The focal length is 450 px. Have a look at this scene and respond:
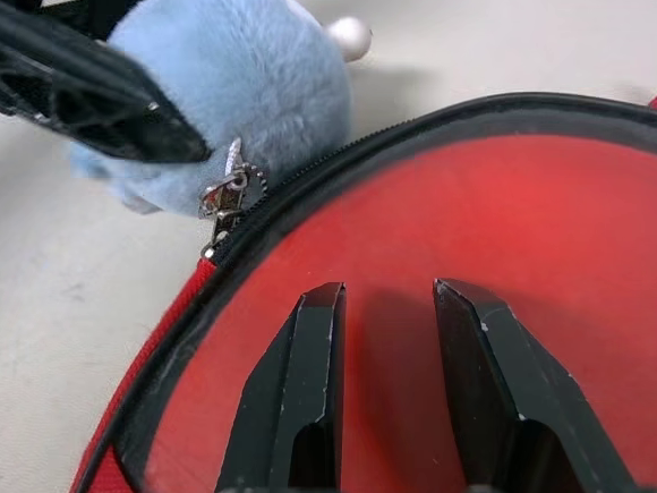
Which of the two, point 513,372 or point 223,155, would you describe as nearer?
point 513,372

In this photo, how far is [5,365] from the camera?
0.147 meters

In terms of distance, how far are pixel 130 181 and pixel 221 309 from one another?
4.5cm

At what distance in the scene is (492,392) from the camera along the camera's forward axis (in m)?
0.067

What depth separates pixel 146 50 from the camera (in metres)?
0.107

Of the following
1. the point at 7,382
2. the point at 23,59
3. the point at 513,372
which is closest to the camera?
the point at 513,372

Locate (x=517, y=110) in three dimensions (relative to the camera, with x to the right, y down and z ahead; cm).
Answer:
(5.8, -4.2, 13.7)

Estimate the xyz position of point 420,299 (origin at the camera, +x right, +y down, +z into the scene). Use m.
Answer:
(0.023, 0.013, 0.111)

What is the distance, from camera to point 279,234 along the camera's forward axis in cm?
12.2

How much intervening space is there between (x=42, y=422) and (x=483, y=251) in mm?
138

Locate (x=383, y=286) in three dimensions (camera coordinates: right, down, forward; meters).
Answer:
(0.014, 0.010, 0.115)

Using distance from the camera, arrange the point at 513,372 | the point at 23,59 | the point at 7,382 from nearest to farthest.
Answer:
the point at 513,372 → the point at 23,59 → the point at 7,382

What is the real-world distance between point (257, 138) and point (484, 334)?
8.0cm

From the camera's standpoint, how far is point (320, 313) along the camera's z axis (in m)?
0.079

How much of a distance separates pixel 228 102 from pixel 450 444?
93mm

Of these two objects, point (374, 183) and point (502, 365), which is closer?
point (502, 365)

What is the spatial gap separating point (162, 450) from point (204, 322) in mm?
31

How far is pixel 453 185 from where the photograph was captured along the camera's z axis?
0.127m

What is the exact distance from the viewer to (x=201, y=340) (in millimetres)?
112

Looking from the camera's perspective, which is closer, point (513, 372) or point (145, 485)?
point (513, 372)

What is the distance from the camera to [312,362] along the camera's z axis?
70mm

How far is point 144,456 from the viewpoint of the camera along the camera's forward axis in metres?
0.103
